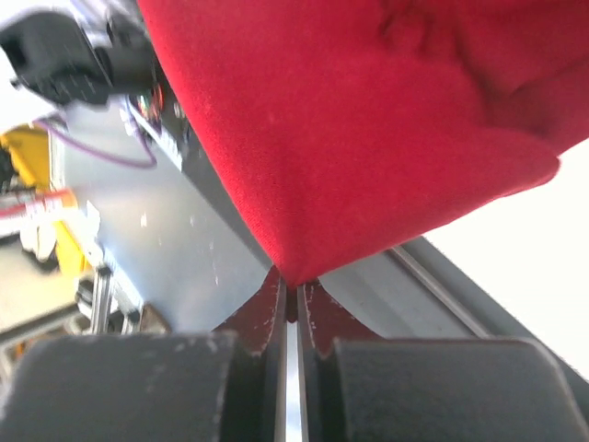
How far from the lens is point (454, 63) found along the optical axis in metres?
0.21

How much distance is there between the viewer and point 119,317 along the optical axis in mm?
770

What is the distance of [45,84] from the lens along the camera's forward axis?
1.180 ft

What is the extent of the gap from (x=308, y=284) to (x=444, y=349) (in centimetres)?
8.1

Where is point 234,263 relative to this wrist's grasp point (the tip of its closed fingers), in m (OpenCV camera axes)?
(-0.077, 0.031, 0.312)

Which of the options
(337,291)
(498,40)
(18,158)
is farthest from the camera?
(18,158)

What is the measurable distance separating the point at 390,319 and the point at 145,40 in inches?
17.26

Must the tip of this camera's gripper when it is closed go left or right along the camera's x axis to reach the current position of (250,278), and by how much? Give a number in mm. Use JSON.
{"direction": "left", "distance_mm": 54}

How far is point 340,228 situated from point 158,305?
59.7cm

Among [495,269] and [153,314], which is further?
[153,314]

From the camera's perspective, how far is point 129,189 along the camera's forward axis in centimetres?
60.1

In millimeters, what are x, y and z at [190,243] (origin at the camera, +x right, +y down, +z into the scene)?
(-153, 25, 521)

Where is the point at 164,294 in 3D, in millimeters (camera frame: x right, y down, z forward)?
(-228, 118, 621)

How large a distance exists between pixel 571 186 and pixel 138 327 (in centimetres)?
69.9

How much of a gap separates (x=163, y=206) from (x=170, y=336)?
54.3cm

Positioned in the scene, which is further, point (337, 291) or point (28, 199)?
point (28, 199)

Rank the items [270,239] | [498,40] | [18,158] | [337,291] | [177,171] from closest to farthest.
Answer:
[270,239], [498,40], [337,291], [177,171], [18,158]

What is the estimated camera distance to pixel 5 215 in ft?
2.13

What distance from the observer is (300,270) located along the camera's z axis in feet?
0.41

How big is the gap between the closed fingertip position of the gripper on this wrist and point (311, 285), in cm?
3.8

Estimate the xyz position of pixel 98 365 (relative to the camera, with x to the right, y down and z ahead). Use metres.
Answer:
(-0.018, 0.013, 0.032)

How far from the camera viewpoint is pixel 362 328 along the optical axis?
0.08 metres

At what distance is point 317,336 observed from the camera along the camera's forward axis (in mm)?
73

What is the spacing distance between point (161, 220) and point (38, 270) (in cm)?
239.7

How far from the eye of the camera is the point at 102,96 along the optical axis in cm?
40.8

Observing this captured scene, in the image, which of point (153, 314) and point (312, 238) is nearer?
point (312, 238)

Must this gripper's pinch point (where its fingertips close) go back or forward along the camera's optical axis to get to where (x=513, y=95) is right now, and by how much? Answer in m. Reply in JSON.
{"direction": "forward", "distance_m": 0.058}
